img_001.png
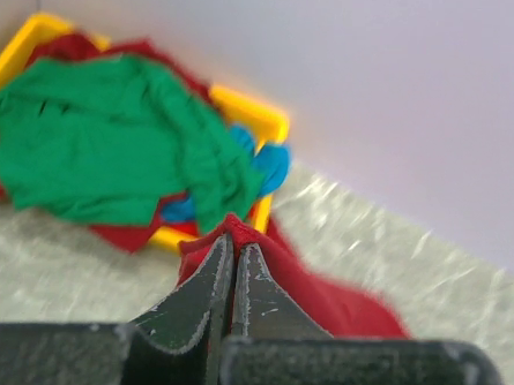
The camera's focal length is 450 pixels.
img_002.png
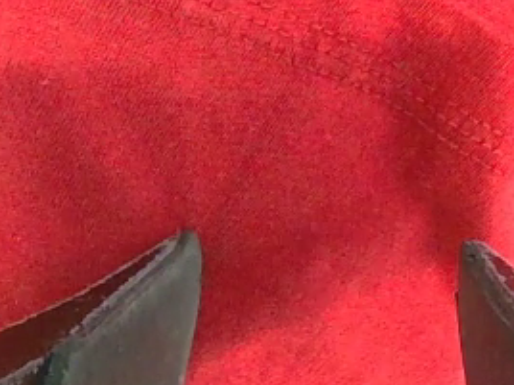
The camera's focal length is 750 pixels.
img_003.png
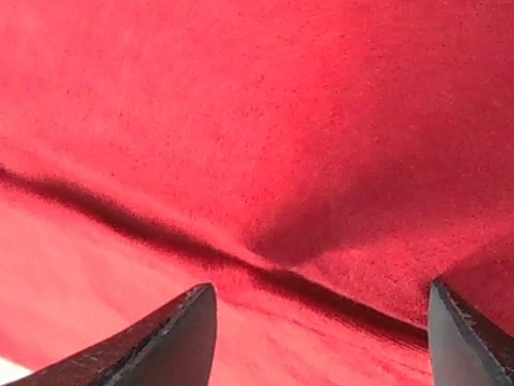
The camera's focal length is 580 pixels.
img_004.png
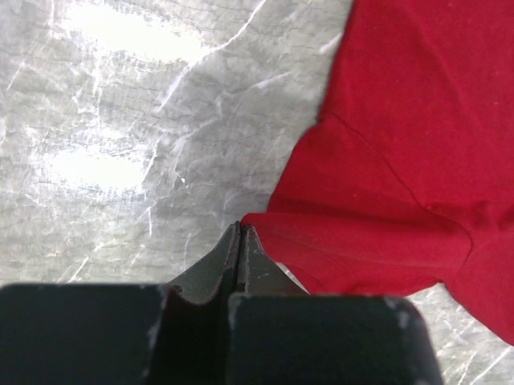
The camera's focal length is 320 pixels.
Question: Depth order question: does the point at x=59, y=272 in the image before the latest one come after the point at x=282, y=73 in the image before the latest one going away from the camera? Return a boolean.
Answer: true

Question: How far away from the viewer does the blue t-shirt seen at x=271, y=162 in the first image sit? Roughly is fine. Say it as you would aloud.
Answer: sixty centimetres

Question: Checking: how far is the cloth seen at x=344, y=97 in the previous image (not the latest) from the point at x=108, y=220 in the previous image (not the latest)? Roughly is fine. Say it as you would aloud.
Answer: eight centimetres

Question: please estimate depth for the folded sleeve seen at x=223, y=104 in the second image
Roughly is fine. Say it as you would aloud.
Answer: fourteen centimetres

